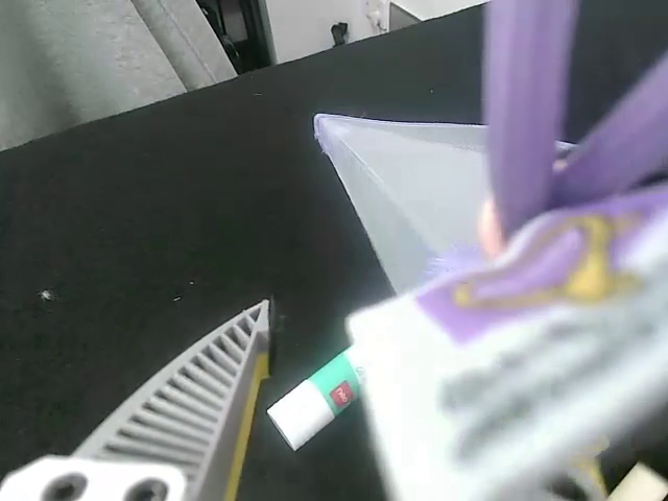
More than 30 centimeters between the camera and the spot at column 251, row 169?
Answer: yes
